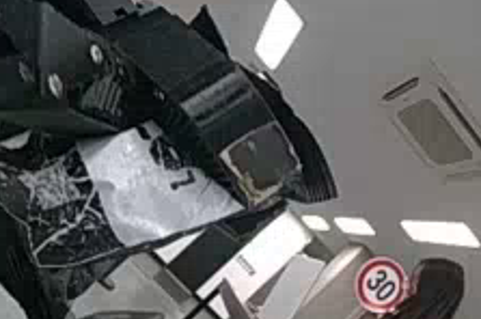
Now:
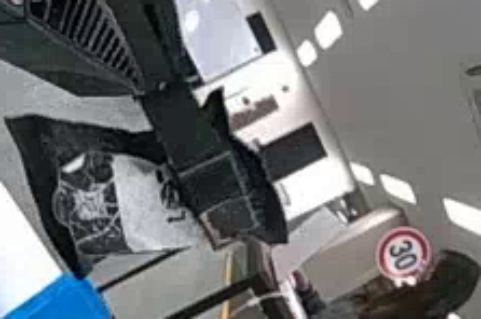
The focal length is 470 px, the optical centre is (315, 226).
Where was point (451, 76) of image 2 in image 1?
[370, 107]
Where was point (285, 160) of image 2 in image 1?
[238, 231]
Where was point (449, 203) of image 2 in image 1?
[407, 224]
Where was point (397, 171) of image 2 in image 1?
[349, 209]
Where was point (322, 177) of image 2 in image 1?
[280, 236]
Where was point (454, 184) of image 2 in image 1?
[404, 205]
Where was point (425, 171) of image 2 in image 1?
[375, 200]
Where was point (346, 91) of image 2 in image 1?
hidden
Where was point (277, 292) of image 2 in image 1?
out of view
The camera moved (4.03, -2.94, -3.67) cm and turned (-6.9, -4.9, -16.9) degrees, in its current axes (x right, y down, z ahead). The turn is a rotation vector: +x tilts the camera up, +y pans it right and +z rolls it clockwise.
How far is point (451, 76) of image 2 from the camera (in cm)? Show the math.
Match in image 1: (370, 107)
Lens distortion: small
Corrected for the turn = (370, 107) rotated by (6.9, 4.9, 16.9) degrees = (456, 72)
Parallax in x = 456 - 451 = 5 px, too small to triangulate
Estimated depth ~ 366.6 cm
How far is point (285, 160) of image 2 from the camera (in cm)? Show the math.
Match in image 1: (238, 231)
Lens distortion: small
Corrected for the turn = (238, 231) rotated by (6.9, 4.9, 16.9) degrees = (288, 158)
Parallax in x = 288 - 285 = 3 px, too small to triangulate
Estimated depth ~ 922.6 cm
